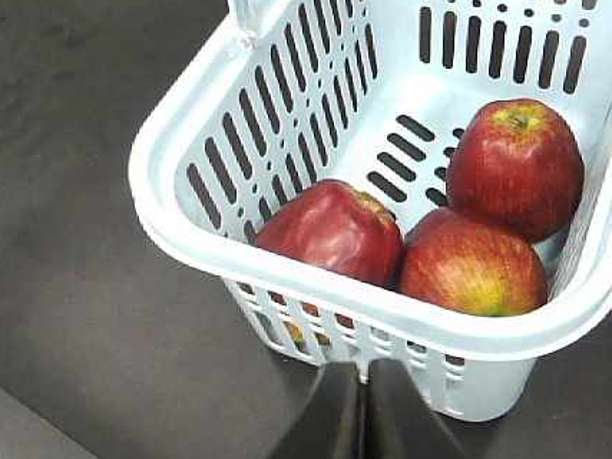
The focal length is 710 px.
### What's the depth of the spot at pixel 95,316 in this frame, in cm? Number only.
43.2

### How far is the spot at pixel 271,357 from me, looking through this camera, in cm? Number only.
40.4

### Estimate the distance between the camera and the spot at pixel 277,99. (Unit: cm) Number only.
37.0

